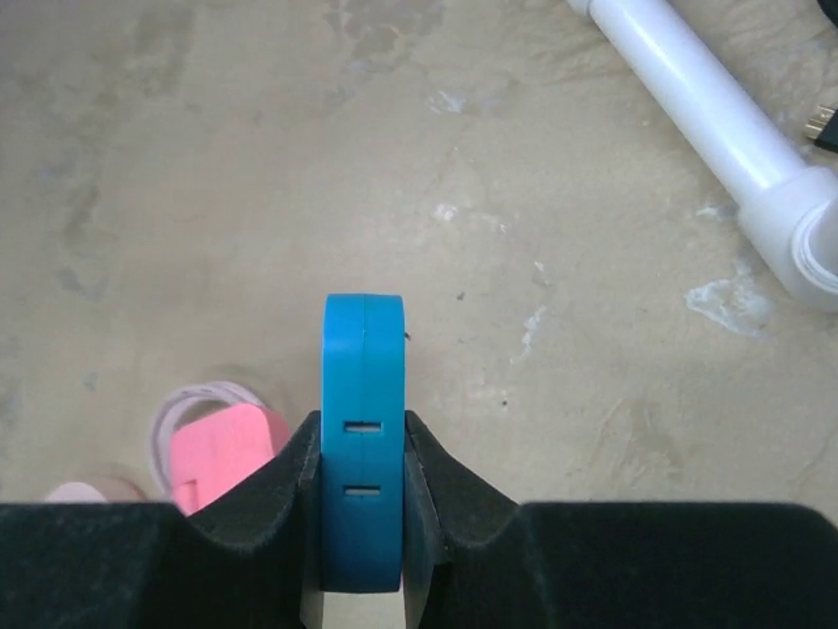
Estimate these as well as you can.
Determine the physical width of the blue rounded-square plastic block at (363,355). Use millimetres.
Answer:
about 16 mm
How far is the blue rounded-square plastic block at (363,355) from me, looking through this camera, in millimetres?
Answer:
about 111 mm
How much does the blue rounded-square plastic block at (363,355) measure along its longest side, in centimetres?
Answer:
about 6.0 cm
